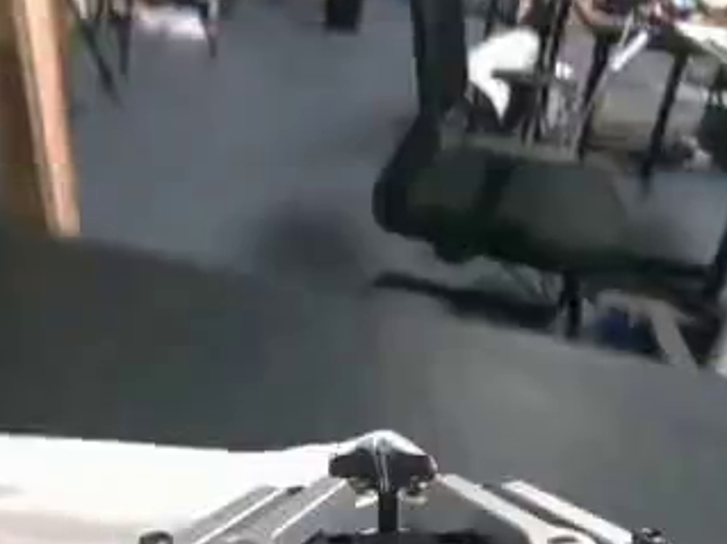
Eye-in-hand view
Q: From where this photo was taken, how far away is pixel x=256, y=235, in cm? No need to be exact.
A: About 248 cm.
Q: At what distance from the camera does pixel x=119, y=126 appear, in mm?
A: About 3157 mm.
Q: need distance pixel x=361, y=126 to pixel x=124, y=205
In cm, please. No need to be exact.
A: About 137 cm.
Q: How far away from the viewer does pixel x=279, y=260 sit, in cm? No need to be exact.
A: About 235 cm.
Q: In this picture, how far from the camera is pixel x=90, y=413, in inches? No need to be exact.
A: About 16 in.
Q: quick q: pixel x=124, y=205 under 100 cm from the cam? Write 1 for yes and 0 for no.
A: 0
